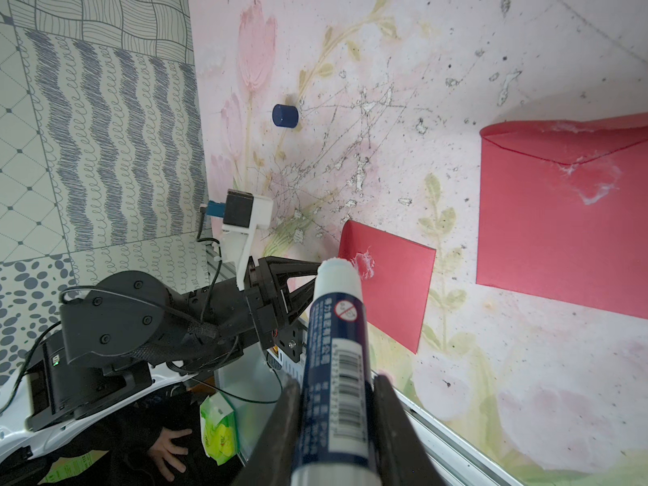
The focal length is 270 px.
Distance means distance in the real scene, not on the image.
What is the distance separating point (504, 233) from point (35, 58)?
2.327 ft

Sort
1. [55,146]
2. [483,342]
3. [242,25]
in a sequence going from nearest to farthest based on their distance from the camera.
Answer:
[483,342] < [242,25] < [55,146]

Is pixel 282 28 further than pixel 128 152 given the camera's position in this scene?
No

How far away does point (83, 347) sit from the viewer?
0.198 metres

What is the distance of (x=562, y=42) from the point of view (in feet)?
0.519

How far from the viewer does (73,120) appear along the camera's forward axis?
49.9 cm

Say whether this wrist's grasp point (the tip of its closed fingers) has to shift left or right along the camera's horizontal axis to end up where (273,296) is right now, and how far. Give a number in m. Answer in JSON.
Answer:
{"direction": "left", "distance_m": 0.053}

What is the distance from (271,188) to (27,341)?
1.829 feet

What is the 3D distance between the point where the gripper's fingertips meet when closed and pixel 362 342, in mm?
19

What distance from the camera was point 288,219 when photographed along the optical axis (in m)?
0.414

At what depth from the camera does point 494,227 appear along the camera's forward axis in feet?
0.674

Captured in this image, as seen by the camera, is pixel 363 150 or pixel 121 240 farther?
pixel 121 240

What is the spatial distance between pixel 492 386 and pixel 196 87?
72.4 centimetres

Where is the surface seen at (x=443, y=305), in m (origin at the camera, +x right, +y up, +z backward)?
(0.112, -0.054, -0.251)

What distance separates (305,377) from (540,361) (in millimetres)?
205

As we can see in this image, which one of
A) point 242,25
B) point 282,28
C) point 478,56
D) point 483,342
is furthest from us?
point 242,25

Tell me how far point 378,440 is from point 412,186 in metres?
0.216

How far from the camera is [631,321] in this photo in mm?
160

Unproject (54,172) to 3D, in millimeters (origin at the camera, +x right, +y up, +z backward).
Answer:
(-481, 118, -501)

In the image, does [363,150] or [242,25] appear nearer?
[363,150]

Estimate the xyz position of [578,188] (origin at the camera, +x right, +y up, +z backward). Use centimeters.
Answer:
(16.1, 3.2, -16.5)

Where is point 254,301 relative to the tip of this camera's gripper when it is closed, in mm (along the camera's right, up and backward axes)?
(-70, -2, -166)

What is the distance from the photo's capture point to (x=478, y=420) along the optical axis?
0.247 metres

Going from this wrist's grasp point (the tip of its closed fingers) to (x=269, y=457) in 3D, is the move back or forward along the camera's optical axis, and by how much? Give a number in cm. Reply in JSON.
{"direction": "back", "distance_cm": 3.4}

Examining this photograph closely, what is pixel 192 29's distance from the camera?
1.777 feet

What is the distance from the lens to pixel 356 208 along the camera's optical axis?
1.014 feet

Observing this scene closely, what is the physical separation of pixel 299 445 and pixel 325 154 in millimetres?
299
